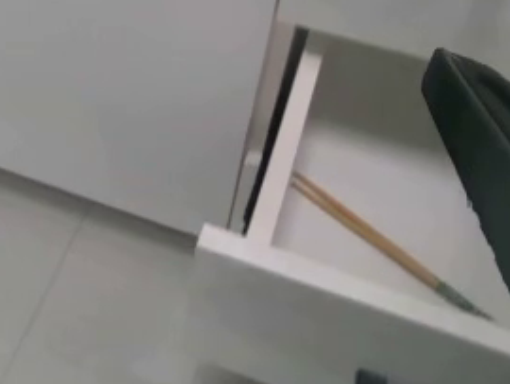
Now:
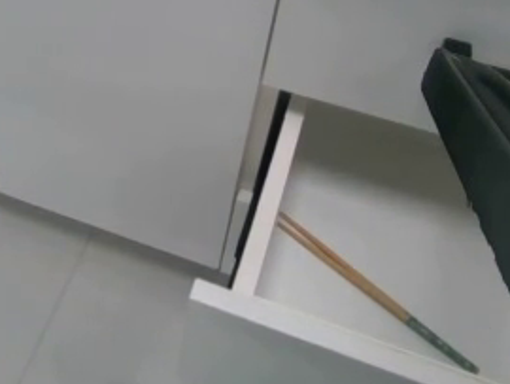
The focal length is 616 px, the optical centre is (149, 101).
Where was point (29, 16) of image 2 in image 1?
out of view
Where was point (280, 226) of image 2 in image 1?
[293, 186]
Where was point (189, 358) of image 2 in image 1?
[196, 324]
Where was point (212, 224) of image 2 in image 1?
[218, 191]
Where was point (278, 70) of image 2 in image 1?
[294, 3]
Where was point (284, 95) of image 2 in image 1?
[300, 32]
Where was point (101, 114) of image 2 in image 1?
[97, 65]
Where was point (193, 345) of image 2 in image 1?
[200, 307]
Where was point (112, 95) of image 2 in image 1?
[109, 41]
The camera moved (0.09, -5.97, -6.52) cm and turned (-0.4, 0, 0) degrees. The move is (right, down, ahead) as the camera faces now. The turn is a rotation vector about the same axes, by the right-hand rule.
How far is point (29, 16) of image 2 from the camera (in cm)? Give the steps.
Same point in image 1: out of view, so can't triangulate
Depth by eye ≈ 65.2 cm
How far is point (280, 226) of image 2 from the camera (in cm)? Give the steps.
Same point in image 1: (293, 186)
Lens distortion: small
Without the rotation = (293, 186) rotated by (0.4, 0, 0) degrees = (293, 182)
Parallax in y = 182 - 226 = -44 px
Pixels from centre = 182 - 101 = 81 px
Depth = (focal length × move down - pixels from centre × move ahead) / parallax = (616 × (-5.97) - 81 × (-6.52)) / (-44) = (-3677.52 - (-528.12)) / (-44) = -3149.4 / (-44) = 71.6 cm
